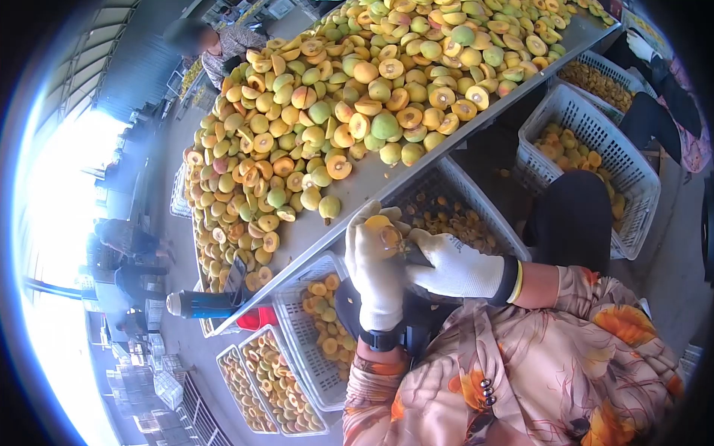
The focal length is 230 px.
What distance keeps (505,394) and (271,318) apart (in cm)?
96.6

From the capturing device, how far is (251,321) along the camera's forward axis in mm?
1044

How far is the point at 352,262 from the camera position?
303mm

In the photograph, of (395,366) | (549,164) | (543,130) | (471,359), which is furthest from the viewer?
(543,130)

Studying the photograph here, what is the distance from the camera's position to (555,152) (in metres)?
0.522

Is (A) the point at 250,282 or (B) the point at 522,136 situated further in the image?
(A) the point at 250,282

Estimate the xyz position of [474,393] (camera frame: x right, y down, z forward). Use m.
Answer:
(0.121, 0.180, 0.170)

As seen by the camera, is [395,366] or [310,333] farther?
[310,333]

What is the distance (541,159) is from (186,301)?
3.818 ft

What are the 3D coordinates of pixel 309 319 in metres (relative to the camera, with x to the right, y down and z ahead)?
(-0.208, 0.415, 0.929)

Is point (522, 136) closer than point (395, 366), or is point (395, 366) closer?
point (395, 366)

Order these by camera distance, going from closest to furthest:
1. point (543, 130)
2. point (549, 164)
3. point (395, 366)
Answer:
1. point (395, 366)
2. point (549, 164)
3. point (543, 130)

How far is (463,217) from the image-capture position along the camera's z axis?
78.7cm

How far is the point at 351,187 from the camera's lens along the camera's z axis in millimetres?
603

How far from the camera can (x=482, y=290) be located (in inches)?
9.85

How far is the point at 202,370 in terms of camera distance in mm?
1657

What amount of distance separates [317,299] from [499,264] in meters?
0.752

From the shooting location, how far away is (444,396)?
192mm

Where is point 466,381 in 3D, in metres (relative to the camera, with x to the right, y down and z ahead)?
(0.120, 0.178, 0.192)

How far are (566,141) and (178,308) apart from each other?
4.905 feet

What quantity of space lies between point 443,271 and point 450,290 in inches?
1.08

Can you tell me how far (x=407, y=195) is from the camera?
92.5 centimetres

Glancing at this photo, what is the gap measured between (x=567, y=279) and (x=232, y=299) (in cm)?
86.6
